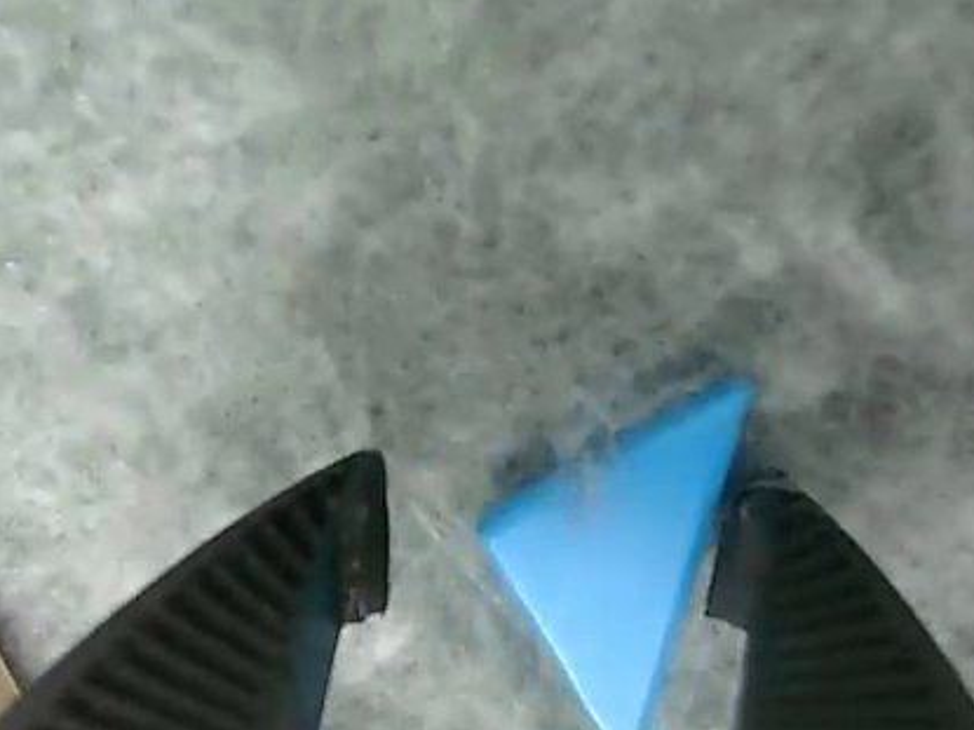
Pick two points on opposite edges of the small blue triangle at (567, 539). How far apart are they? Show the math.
Physical span ≈ 2.5 cm
Opposite edges: (483, 513), (694, 578)
Apparent span = sqrt((694 - 483)^2 + (578 - 513)^2) = 221 px
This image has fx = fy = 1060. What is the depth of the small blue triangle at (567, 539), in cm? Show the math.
Depth = focal length * physical span / apparent span = 1060 * 2.5 / 221 = 12.0 cm
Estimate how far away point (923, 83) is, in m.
0.106
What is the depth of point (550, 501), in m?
0.123
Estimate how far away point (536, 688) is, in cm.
13.2
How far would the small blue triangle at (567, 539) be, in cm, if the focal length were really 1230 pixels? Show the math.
Depth = focal length * physical span / apparent span = 1230 * 2.5 / 221 = 13.9 cm
